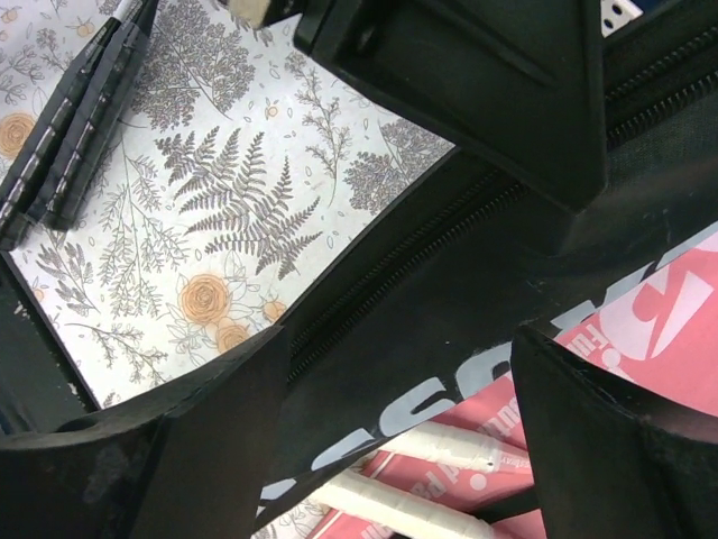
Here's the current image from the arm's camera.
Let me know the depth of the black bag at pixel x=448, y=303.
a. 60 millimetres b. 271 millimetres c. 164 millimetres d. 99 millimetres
c
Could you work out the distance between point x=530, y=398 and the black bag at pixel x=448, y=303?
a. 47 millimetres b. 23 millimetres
a
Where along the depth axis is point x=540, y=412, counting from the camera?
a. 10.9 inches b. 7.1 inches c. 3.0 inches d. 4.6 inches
d
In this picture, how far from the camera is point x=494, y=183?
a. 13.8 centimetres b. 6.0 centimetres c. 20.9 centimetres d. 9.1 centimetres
a
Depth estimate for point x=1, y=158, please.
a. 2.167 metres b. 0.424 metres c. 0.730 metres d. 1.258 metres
b
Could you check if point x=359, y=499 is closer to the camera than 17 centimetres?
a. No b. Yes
a
